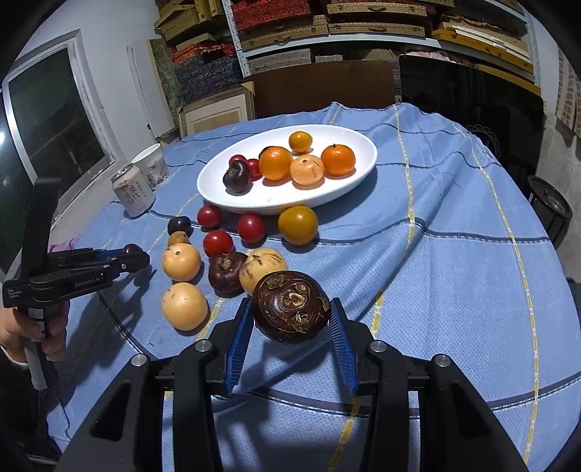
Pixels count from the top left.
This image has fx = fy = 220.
In a horizontally flipped copy of this photo, is the can located at (131,189) to the right or left of the dark wrinkled fruit located at (224,266)? Answer: Right
From the camera's view, the space between the larger dark brown fruit located at (291,312) and the yellowish fruit located at (184,305) lies on which side of the yellowish fruit located at (184,305), right or left? Answer: Right
Which wording, closer to or farther from, turns 'the yellowish fruit located at (184,305) is ___ the lens than the larger dark brown fruit located at (291,312)' into a correct statement? Answer: Farther from
If every pixel's x is replaced by image width minus x, does the dark wrinkled fruit located at (224,266) then sit to the left or right of the can located at (131,189)? Answer: Left
In standard image coordinates, is the x value of the yellowish fruit located at (184,305) greater than half the image width? Answer: No
With y measured upward from the image's bottom edge, which of the yellowish fruit located at (184,305) or the can located at (131,189) comes first when sorting by y descending? Answer: The can
